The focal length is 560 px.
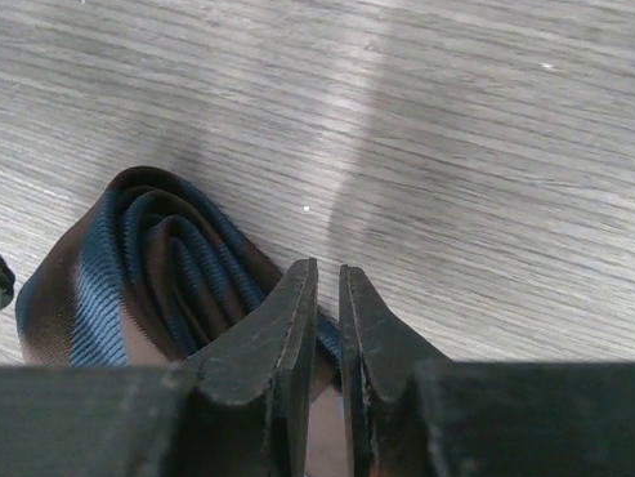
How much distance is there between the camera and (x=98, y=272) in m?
0.141

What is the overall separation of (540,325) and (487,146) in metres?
0.054

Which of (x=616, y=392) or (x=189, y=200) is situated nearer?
(x=616, y=392)

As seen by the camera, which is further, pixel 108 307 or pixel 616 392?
pixel 108 307

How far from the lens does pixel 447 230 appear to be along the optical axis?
160 millimetres

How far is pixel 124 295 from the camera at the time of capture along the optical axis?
0.453 ft

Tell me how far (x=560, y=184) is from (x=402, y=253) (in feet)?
0.159

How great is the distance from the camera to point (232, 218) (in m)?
0.182

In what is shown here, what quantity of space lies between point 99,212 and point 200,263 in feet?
0.104

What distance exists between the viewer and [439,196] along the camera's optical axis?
157 mm

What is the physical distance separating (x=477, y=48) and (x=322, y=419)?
0.122m

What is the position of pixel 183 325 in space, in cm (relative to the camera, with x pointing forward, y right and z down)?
(14.8, -3.5, 2.3)

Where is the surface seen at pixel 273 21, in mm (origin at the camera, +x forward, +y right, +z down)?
(157, -13, -62)

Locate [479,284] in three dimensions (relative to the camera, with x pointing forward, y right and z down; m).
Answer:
(0.162, 0.047, 0.013)

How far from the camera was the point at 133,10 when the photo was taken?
6.69 inches

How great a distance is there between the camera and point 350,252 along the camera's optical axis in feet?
0.564

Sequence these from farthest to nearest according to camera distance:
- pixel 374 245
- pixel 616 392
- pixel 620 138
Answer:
1. pixel 374 245
2. pixel 620 138
3. pixel 616 392

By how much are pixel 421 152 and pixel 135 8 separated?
0.098 m

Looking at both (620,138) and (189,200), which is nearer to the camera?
(620,138)

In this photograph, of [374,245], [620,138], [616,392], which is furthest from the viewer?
[374,245]

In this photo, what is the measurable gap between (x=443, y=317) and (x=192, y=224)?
0.081 meters

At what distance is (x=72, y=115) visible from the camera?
7.48 inches

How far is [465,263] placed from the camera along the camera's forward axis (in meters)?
0.161
